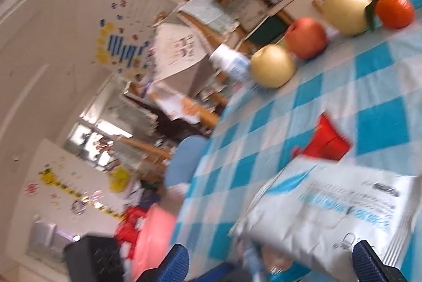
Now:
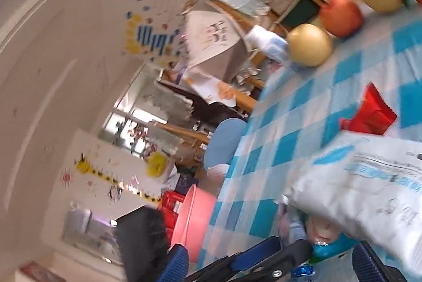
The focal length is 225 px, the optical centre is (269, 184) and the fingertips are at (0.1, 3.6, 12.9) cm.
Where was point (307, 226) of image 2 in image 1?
[262, 253]
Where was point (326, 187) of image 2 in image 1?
[280, 218]
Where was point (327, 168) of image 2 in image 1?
[281, 198]
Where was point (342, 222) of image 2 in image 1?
[297, 255]
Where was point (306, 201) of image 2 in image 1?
[260, 232]
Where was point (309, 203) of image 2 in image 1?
[263, 234]
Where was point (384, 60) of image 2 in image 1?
[344, 84]
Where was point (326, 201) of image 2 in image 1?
[281, 234]
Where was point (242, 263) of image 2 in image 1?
out of view
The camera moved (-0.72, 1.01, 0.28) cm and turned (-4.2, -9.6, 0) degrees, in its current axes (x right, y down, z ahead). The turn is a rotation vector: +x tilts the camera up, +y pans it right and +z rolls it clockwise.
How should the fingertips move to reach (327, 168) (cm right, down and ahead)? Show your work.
In image 1: (281, 198)
Lens distortion: small
With the camera's turn undone = (281, 198) rotated by (4.2, 9.6, 0) degrees = (319, 182)
Parallax in y = 182 - 168 = 14 px
Pixels from centre = 182 - 184 = -2 px
Depth = (focal length · move down - pixels from centre · move ahead) / parallax = (225 · 1.01 - (-2) · 0.28) / 14 = (227.25 - (-0.56)) / 14 = 227.81 / 14 = 16.3 cm
Right of the camera = (x - centre x) · depth / focal length = (327 - 269) · 16.3 / 225 = 4.2 cm
Down from the camera = (y - centre y) · depth / focal length = (168 - 184) · 16.3 / 225 = -1.2 cm
Offset = (right, down, depth) - fingertips = (4.2, -1.2, 16.3) - (0.1, 3.6, 12.9) = (4.1, -4.8, 3.4) cm
Would the fingertips close on that exact spot? no
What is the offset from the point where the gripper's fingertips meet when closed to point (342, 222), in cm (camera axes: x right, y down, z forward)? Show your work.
In image 1: (297, 255)
Lens distortion: too large to triangulate
Estimated depth ≈ 14.0 cm
Right of the camera ≈ 4.8 cm
Down from the camera ≈ 2.5 cm
Offset = (right, down, depth) - fingertips = (4.8, 2.5, 14.0) - (0.1, 3.6, 12.9) = (4.7, -1.1, 1.1) cm
Would the fingertips close on that exact spot? maybe
